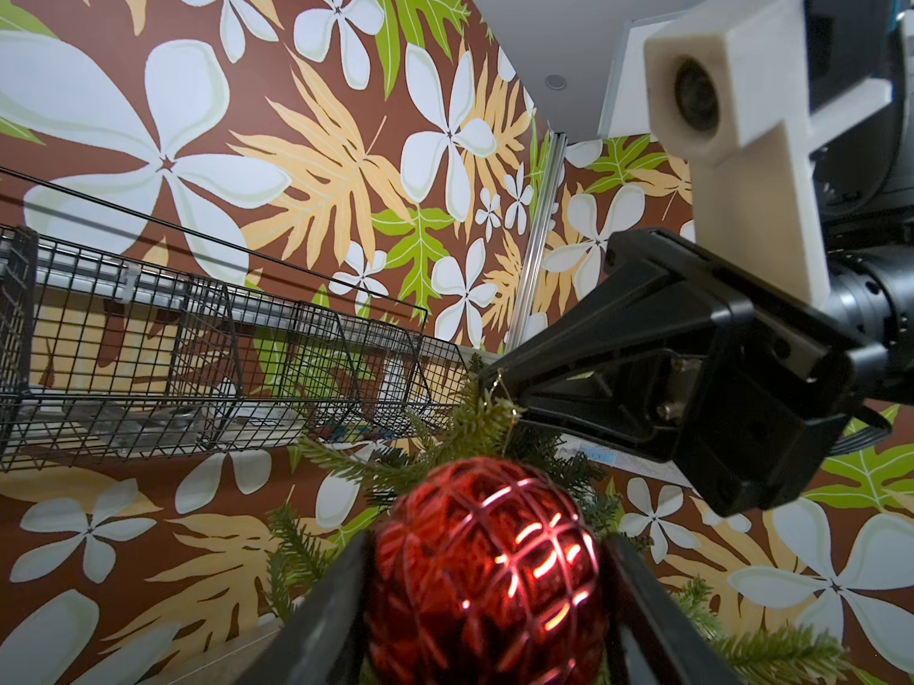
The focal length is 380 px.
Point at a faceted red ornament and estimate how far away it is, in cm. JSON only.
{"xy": [484, 588], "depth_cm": 6.6}
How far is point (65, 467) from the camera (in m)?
0.34
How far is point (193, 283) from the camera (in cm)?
36.5
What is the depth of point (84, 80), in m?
0.31
